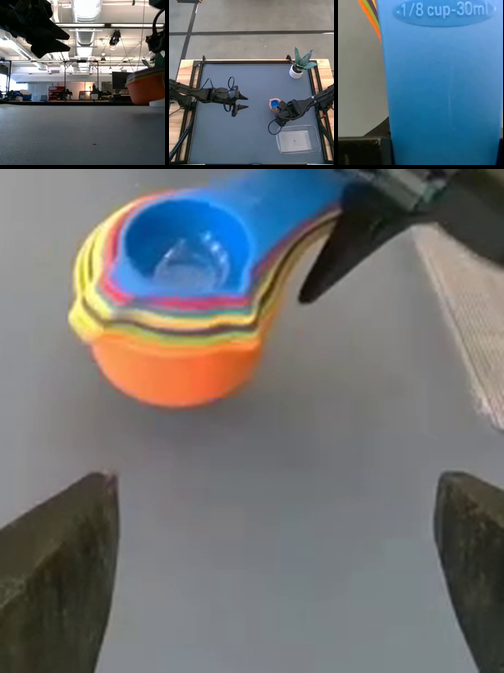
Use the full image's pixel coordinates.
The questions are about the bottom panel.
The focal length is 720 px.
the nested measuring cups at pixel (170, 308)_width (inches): 3.0
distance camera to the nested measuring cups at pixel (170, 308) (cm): 26.8
